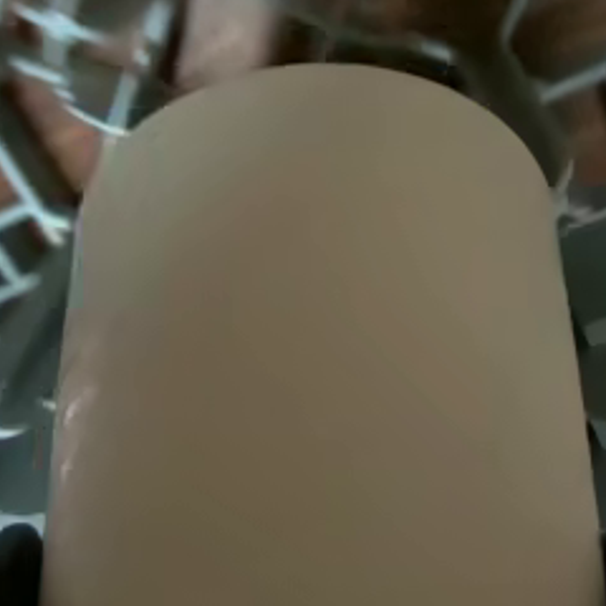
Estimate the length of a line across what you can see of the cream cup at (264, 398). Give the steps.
Actual size ≈ 5.8 cm
Endpoints: (59, 398), (579, 398)
Size in pixels = 579 - 59 = 520 px
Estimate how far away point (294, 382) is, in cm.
7.9
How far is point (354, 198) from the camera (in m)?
0.086
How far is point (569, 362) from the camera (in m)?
0.096
